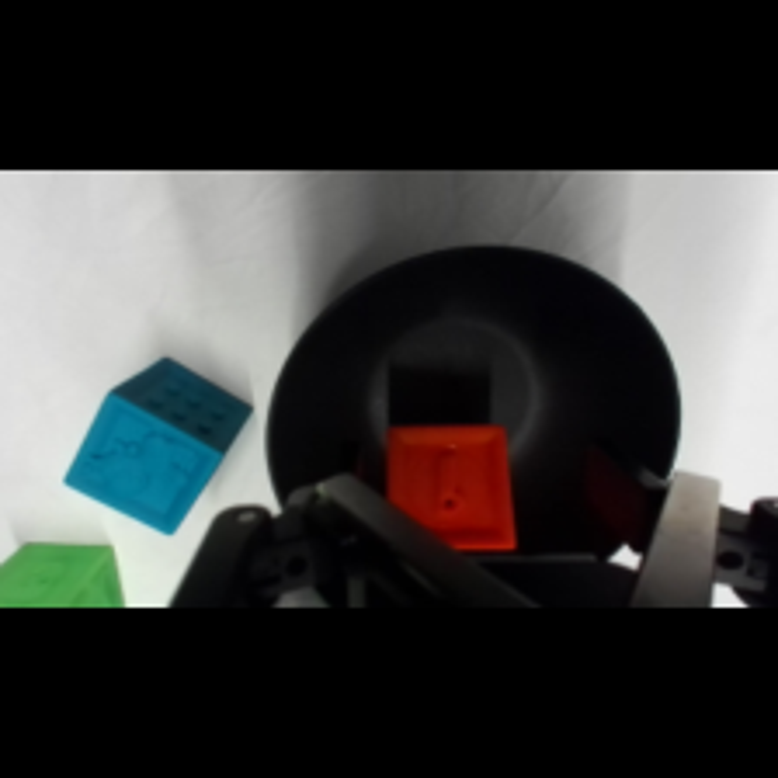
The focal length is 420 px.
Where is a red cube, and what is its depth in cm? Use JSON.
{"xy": [449, 487], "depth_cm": 18.7}
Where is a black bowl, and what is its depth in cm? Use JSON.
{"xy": [592, 331], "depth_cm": 18.8}
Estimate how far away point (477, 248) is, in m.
0.15
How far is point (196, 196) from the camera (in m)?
0.20
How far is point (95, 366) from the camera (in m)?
0.23
